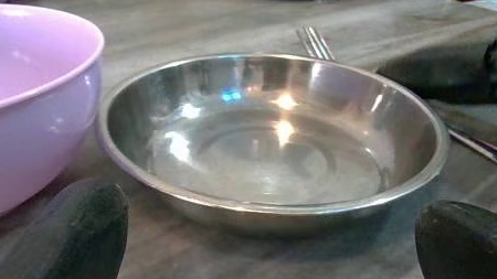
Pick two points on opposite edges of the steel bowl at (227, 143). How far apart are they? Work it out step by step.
True size ≈ 15.1 cm
Edges: (102, 143), (448, 143)
Size in pixels = 448 − 102 = 346 px
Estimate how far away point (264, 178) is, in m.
0.220
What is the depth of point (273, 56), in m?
0.268
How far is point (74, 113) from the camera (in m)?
0.160
